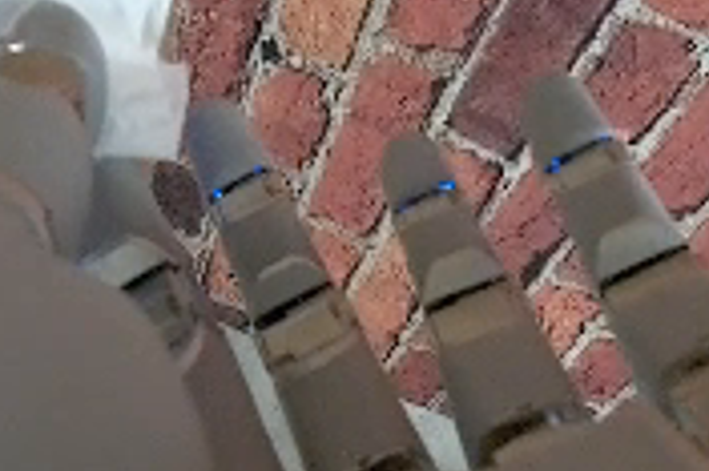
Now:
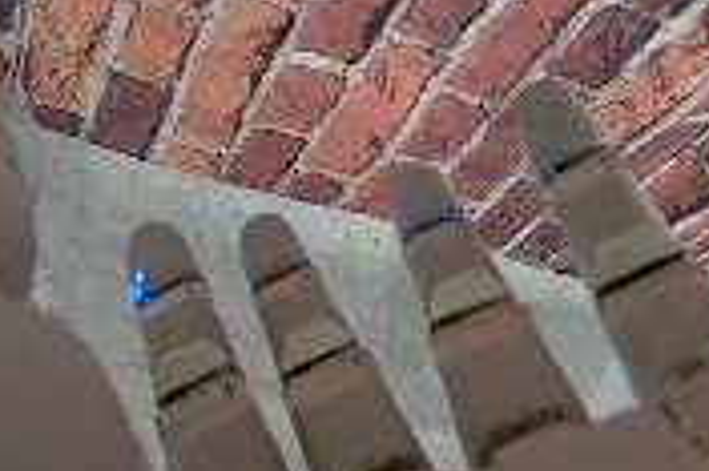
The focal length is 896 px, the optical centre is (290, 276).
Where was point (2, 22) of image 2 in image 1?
[191, 228]
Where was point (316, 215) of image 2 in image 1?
hidden
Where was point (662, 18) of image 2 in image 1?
out of view
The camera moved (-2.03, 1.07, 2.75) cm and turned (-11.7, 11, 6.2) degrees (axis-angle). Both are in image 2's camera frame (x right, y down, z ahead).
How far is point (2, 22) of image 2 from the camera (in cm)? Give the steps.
In image 1: (191, 228)
Lens distortion: small, but non-square pixels can throw off triangulation
Depth ≈ 74.1 cm
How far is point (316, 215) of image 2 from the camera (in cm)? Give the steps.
In image 1: hidden, so can't triangulate
Depth ≈ 97.1 cm
